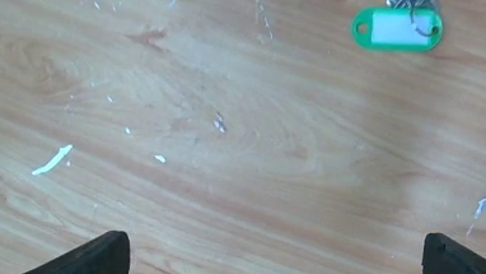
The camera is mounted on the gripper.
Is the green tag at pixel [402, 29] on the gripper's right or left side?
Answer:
That's right.
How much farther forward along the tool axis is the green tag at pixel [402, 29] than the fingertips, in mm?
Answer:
Roughly 153 millimeters.
